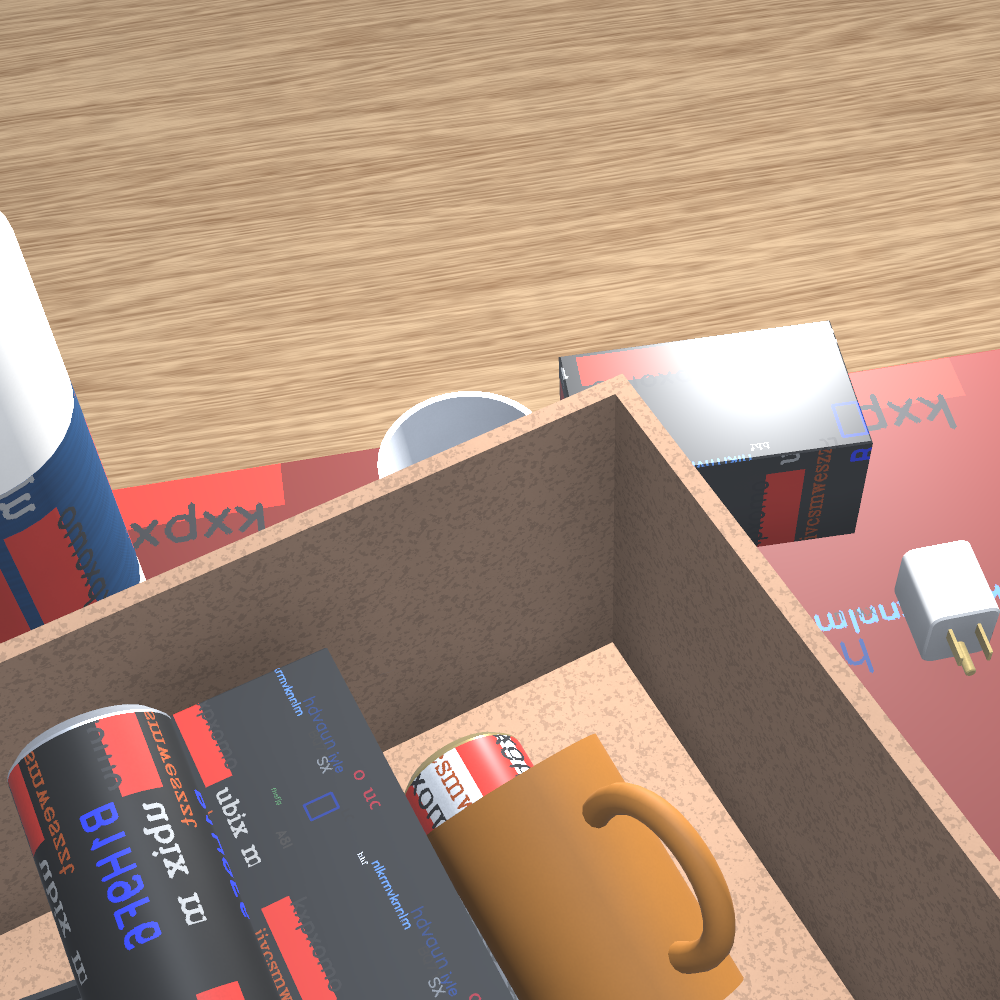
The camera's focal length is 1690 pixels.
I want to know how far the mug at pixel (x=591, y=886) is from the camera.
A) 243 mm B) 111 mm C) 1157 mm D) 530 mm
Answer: D)
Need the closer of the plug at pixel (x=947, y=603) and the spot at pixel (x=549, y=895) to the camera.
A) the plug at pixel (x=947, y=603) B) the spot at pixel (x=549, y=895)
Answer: B)
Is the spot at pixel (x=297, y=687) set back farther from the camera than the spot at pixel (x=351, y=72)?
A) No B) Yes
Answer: A)
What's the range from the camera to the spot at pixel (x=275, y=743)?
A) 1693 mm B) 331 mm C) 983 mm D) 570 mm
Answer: D)
